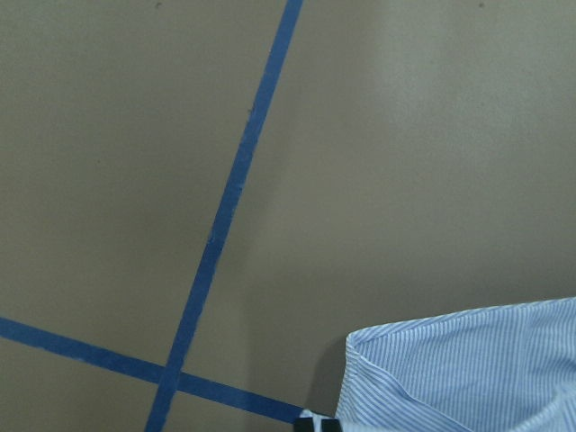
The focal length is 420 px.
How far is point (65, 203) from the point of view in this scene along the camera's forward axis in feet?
0.79

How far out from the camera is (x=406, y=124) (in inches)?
10.43

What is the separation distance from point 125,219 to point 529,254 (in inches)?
9.64

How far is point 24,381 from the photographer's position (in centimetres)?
22.5

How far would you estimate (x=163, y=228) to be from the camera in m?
0.24

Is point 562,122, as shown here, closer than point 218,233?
No

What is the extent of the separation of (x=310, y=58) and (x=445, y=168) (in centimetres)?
11.0

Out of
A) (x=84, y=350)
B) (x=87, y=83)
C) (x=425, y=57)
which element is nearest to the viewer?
(x=84, y=350)

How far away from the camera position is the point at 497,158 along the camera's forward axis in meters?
0.27

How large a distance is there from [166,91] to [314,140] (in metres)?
0.10

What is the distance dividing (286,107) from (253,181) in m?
0.05

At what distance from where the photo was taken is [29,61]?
0.25 metres

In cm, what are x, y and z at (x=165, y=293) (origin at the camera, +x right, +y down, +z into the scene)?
(-7.0, 4.3, 23.8)

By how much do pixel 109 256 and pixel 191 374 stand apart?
0.08 meters

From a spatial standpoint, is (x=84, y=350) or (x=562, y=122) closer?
(x=84, y=350)

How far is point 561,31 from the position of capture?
11.22 inches

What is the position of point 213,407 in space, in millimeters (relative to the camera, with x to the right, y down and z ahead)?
(-41, 104, 231)

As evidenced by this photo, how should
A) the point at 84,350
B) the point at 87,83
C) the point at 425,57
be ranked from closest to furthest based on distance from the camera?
the point at 84,350, the point at 87,83, the point at 425,57

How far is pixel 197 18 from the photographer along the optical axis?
0.26 m

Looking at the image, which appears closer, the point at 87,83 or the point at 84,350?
the point at 84,350

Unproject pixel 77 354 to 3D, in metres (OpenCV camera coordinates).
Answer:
(-0.116, 0.074, 0.229)

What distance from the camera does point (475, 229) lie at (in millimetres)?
258

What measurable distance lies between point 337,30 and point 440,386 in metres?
0.23
